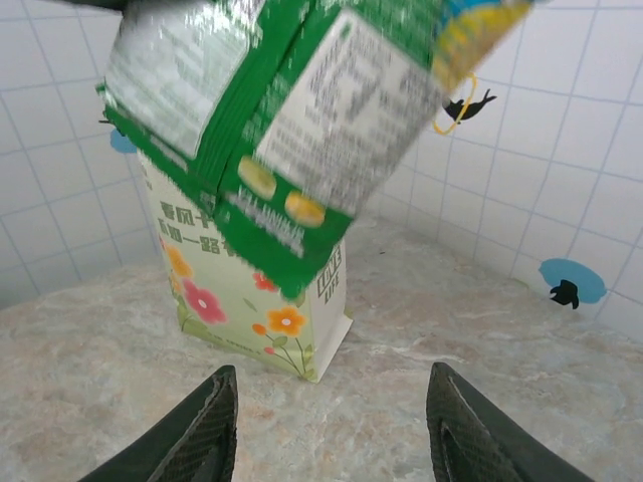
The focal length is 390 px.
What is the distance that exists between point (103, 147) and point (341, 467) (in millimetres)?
592

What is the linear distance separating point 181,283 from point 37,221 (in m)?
0.352

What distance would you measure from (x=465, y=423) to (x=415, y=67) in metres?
0.110

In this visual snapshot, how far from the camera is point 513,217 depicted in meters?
0.604

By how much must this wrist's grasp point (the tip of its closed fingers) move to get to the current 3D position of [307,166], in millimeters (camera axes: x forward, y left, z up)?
(58, 9, 64)

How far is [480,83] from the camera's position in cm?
57.2

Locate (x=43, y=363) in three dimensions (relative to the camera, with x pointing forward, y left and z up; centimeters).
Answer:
(49.2, 35.6, -15.4)

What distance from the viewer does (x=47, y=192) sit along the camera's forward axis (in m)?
0.613

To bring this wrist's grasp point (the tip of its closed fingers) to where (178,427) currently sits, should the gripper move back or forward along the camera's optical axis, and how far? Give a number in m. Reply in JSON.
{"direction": "back", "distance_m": 0.030}

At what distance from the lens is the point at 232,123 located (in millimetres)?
154

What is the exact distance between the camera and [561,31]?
472mm

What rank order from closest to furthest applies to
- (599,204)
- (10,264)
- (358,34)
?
(358,34) → (599,204) → (10,264)

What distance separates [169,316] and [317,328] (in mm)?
254

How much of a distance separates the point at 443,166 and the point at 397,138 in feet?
1.843

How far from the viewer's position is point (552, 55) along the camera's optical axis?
1.602 feet

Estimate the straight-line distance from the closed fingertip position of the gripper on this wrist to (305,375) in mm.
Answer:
376

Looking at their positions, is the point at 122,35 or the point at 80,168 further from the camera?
the point at 80,168

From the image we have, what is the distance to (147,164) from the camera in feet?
1.200

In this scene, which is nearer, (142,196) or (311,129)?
(311,129)

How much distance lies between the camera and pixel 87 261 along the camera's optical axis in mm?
696

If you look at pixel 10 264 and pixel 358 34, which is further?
pixel 10 264

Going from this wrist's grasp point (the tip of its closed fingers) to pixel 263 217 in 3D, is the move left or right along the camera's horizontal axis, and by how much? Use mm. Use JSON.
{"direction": "left", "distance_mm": 29}

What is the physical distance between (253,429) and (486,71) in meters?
0.557

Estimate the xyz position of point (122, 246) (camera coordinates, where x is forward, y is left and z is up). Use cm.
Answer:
(72.4, 37.6, -0.9)

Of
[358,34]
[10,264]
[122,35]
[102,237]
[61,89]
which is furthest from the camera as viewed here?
[102,237]

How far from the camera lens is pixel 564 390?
0.440 metres

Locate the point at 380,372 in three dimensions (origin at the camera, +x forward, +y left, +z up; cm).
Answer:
(46.8, -6.6, -15.6)
